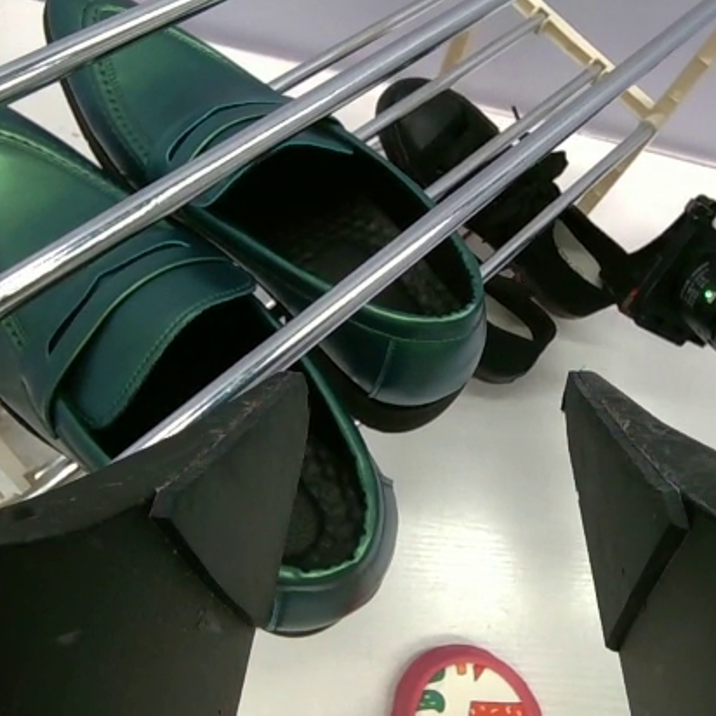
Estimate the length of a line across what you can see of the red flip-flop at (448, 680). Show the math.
Physical size ≈ 8.3 cm
Edge pixels: (400, 680), (522, 680)
Size in the image = 522 − 400 = 122 px
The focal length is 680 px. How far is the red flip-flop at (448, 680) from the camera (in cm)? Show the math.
Depth = focal length × physical size / size in the image = 680 × 8.3 / 122 = 46.3 cm
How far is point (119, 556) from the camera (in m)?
0.07
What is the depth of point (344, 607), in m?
0.24
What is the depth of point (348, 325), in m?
0.28
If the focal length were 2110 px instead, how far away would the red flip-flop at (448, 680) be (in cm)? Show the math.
Depth = focal length × physical size / size in the image = 2110 × 8.3 / 122 = 143.5 cm
